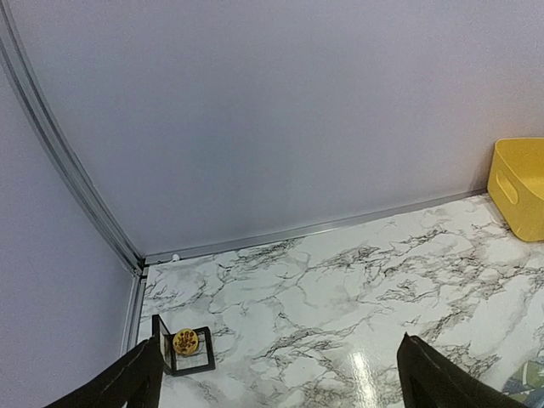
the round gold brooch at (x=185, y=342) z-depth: 15.3 in
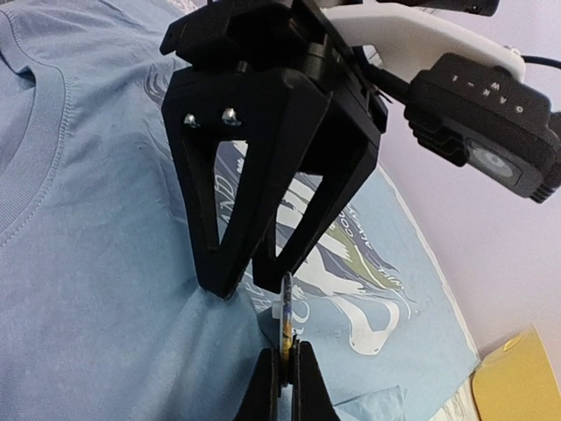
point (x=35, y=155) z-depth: 4.3 in
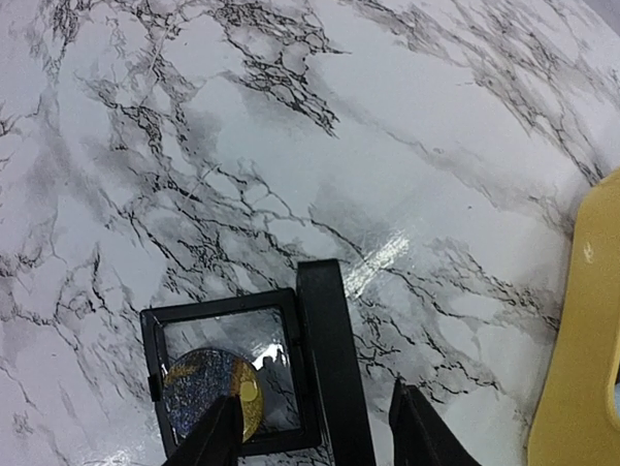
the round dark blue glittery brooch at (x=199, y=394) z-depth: 5.1 in
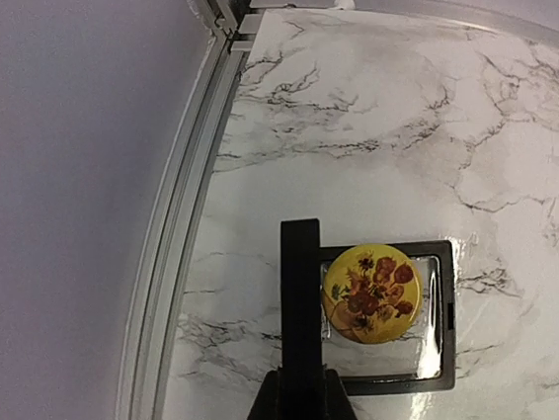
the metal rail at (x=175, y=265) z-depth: 7.3 in
